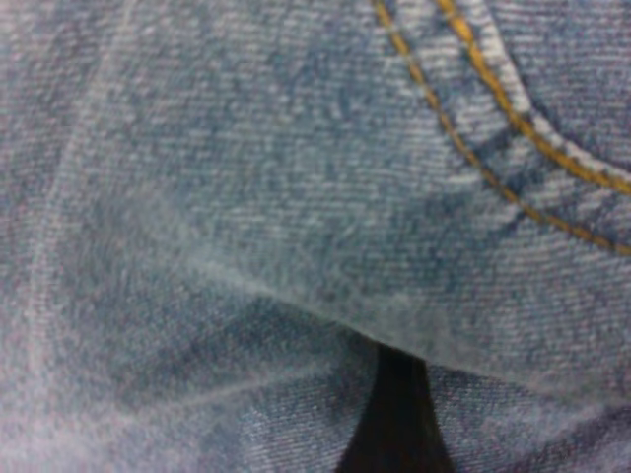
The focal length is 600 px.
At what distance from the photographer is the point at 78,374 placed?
11.6cm

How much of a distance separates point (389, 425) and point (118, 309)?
0.053 meters

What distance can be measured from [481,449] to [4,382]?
93mm

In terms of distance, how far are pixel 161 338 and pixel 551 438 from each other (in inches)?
2.98

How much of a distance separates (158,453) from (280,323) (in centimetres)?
4.2

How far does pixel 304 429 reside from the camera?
4.74 inches

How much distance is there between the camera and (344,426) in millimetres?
121

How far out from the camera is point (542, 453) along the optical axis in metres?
0.116

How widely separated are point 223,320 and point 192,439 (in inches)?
1.24

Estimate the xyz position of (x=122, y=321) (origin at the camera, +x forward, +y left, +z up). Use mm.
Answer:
(112, 37, -14)

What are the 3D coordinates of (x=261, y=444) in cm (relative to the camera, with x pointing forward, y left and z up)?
(12.2, 1.2, -4.0)

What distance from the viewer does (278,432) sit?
0.121 meters

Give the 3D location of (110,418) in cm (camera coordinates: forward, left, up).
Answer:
(12.1, 4.2, -3.5)

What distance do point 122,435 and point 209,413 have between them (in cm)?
1.8

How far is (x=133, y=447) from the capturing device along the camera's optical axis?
0.128 metres

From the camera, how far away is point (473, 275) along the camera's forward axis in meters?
0.099

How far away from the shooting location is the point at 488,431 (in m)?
0.115

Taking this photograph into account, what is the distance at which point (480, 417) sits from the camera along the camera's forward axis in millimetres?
115
